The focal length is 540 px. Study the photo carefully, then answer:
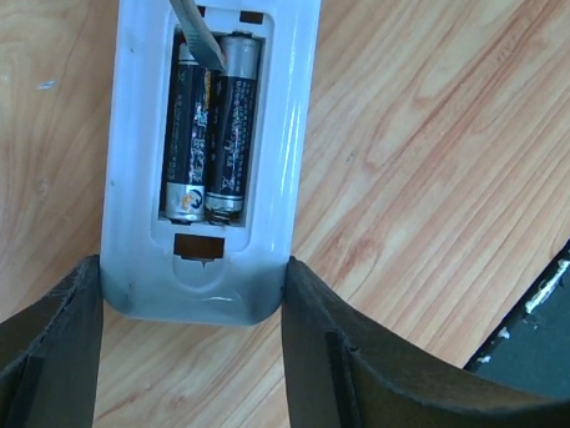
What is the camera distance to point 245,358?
0.167 meters

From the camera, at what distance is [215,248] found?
0.437ft

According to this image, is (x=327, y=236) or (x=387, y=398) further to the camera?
(x=327, y=236)

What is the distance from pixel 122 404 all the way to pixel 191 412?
0.070 feet

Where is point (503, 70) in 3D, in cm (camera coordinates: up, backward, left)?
(4.4, -17.6, -6.6)

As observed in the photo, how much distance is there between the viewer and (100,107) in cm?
13.9

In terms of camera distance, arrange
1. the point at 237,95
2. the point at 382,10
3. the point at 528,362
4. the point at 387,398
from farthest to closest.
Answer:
the point at 528,362 → the point at 382,10 → the point at 237,95 → the point at 387,398

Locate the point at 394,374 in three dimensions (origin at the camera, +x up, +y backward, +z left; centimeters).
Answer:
(-2.3, -8.1, -1.5)

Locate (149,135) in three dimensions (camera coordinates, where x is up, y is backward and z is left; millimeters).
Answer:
(18, -123, 32)

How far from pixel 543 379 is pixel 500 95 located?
3.95 inches

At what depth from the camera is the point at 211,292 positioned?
0.438ft

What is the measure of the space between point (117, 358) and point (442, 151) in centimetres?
11.7

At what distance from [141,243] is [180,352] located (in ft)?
0.155

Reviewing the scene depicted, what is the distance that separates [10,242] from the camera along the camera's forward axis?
13.7 centimetres

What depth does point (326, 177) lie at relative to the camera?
0.164 metres

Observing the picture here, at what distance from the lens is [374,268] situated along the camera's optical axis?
0.575 feet

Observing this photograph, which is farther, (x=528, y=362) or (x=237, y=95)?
(x=528, y=362)

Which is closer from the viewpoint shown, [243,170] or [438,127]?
[243,170]

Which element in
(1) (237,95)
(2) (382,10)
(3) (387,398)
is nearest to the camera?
(3) (387,398)

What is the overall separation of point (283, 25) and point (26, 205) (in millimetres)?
81

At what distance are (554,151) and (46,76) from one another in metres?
0.158

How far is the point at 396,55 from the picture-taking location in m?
0.163

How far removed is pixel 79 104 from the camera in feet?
0.448
